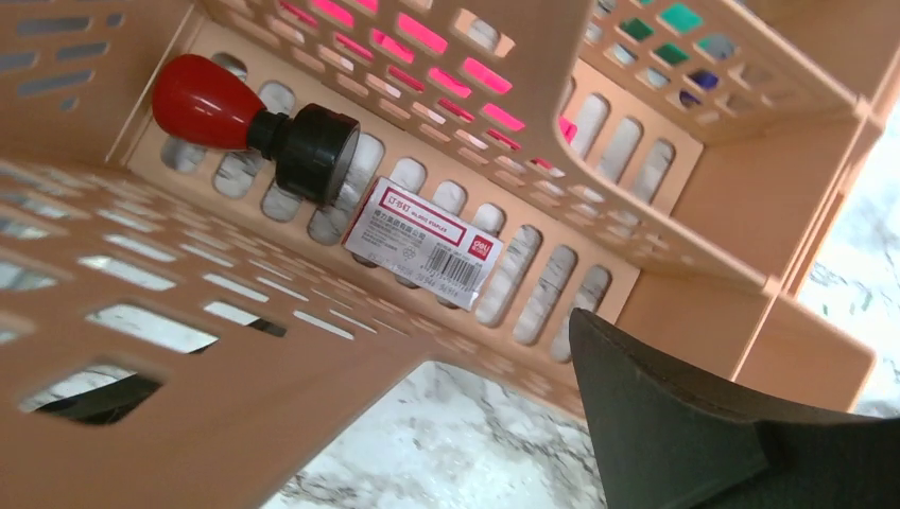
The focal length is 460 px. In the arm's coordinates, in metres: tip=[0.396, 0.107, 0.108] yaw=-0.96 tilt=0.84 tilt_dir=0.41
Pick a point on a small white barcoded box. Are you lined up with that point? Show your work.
Small white barcoded box: at (425, 242)
Spot straight below the gripper: (400, 287)
Offset right in the image ≈ 0.011 m
Offset up in the image ≈ 0.024 m
Image right, in the arm's axes = (cos(yaw), sin(yaw)) = (cos(-0.96), sin(-0.96)) = (0.574, -0.819)
Image up, in the arm's axes = (-sin(yaw), cos(yaw)) = (0.819, 0.574)
Move = offset right × image right + offset up × image up = 0.011 × (0.574, -0.819) + 0.024 × (0.819, 0.574) = (0.026, 0.005) m
New position = tip + move = (0.396, 0.107) + (0.026, 0.005) = (0.422, 0.112) m
Length of the move = √(0.026² + 0.005²) = 0.026 m
Lined up (within 0.02 m)? 0.026 ≥ 0.02, so no
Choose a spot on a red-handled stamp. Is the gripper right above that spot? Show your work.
Red-handled stamp: at (244, 118)
Spot straight below the gripper: (400, 287)
Offset right in the image ≈ -0.069 m
Offset up in the image ≈ 0.078 m
Image right, in the arm's axes = (cos(yaw), sin(yaw)) = (cos(-0.96), sin(-0.96)) = (0.574, -0.819)
Image up, in the arm's axes = (-sin(yaw), cos(yaw)) = (0.819, 0.574)
Move = offset right × image right + offset up × image up = -0.069 × (0.574, -0.819) + 0.078 × (0.819, 0.574) = (0.024, 0.101) m
New position = tip + move = (0.396, 0.107) + (0.024, 0.101) = (0.420, 0.208) m
Length of the move = √(0.024² + 0.101²) = 0.104 m
Lined up (within 0.02 m)? 0.104 ≥ 0.02, so no
